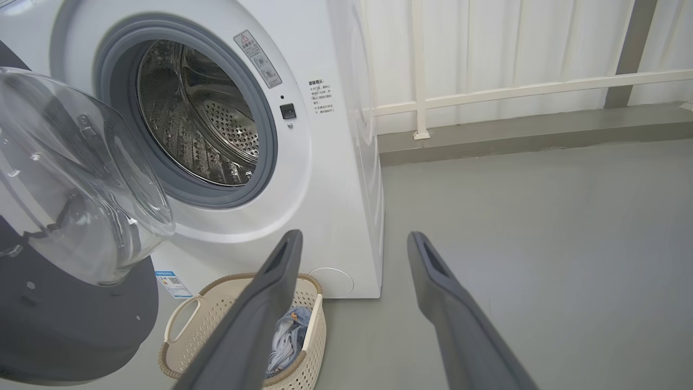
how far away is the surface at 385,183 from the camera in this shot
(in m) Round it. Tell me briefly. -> Around 1.07 m.
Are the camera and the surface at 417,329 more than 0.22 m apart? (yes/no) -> Yes.
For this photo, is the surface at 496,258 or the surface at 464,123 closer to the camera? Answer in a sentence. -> The surface at 496,258 is closer.
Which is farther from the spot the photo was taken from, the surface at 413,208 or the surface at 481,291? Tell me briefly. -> Probably the surface at 413,208.
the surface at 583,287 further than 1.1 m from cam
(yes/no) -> No.
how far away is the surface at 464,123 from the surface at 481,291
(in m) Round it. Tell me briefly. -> About 0.88 m, straight-line.
